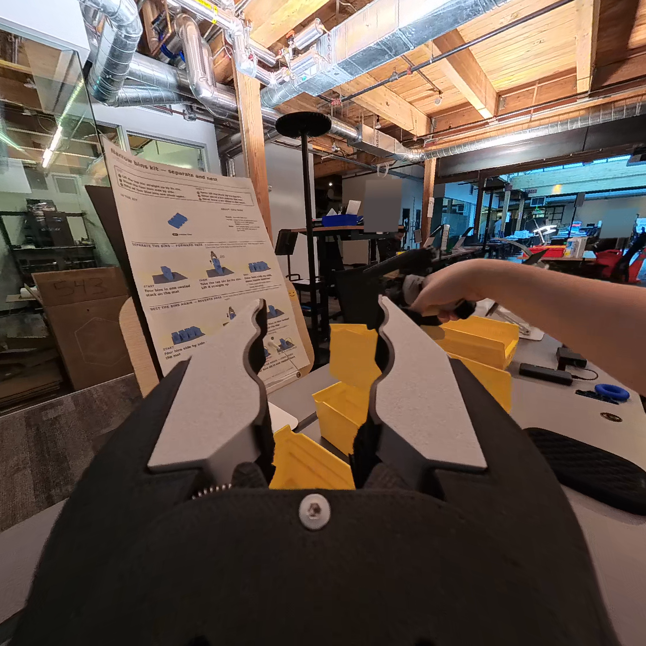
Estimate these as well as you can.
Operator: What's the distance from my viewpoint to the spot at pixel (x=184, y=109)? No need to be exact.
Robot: around 3.4 meters
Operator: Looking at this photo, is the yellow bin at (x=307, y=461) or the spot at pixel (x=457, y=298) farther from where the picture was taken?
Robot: the yellow bin at (x=307, y=461)
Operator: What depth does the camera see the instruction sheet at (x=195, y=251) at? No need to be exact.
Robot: around 0.5 meters
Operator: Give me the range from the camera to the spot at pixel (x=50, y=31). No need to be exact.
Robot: around 1.7 meters
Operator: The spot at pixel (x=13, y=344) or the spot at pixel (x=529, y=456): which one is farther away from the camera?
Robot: the spot at pixel (x=13, y=344)
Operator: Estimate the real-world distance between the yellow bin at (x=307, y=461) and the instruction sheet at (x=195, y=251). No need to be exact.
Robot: around 0.4 meters
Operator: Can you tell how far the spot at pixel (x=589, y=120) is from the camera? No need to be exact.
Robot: around 4.1 meters
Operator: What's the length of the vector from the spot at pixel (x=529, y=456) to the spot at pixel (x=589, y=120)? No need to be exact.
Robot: around 6.5 meters
